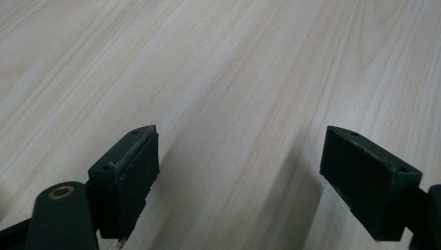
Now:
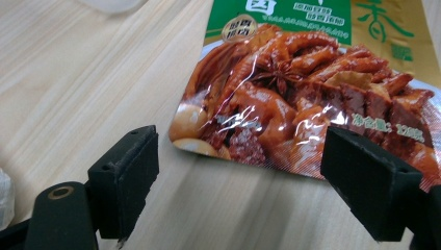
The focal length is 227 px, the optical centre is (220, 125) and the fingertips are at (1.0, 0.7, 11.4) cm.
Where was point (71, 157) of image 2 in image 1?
[53, 153]
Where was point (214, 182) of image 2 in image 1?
[223, 182]
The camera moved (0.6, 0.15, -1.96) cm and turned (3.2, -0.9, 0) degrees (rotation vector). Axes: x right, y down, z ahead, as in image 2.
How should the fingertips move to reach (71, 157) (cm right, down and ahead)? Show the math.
Same point in image 1: (53, 153)
Lens distortion: small
With the camera's turn undone = (53, 153) rotated by (-3.2, 0.9, 0) degrees = (57, 166)
Parallax in x = 57 - 71 = -14 px
Pixels from centre = 57 - 220 = -163 px
Depth = (focal length × move right - pixels from centre × move ahead) / parallax = (227 × 0.6 - (-163) × (-1.96)) / (-14) = (136.2 - 319.48) / (-14) = -183.28 / (-14) = 13.1 cm
Right of the camera = (x - centre x) × depth / focal length = (71 - 220) × 13.1 / 227 = -8.6 cm
Down from the camera = (y - centre y) × depth / focal length = (157 - 125) × 13.1 / 227 = 1.8 cm
From the fingertips = (right, down, depth) - fingertips = (-8.6, 1.8, 13.1) - (1.0, 0.7, 11.4) = (-9.6, 1.1, 1.7) cm
If I closed now, would that point be between the fingertips? no
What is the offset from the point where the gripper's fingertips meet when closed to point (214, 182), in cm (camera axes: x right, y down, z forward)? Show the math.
Same point in image 1: (223, 182)
Lens distortion: small
With the camera's turn undone = (223, 182) rotated by (-3.2, 0.9, 0) degrees = (227, 196)
Parallax in y = 196 - 182 = 14 px
Pixels from centre = 196 - 125 = 71 px
Depth = (focal length × move down - pixels from centre × move ahead) / parallax = (227 × 0.15 - 71 × (-1.96)) / 14 = (34.05 - (-139.16)) / 14 = 173.21 / 14 = 12.4 cm
Right of the camera = (x - centre x) × depth / focal length = (214 - 220) × 12.4 / 227 = -0.3 cm
Down from the camera = (y - centre y) × depth / focal length = (182 - 125) × 12.4 / 227 = 3.1 cm
From the fingertips = (right, down, depth) - fingertips = (-0.3, 3.1, 12.4) - (1.0, 0.7, 11.4) = (-1.3, 2.4, 1.0) cm
If I closed now, would that point be between the fingertips? no
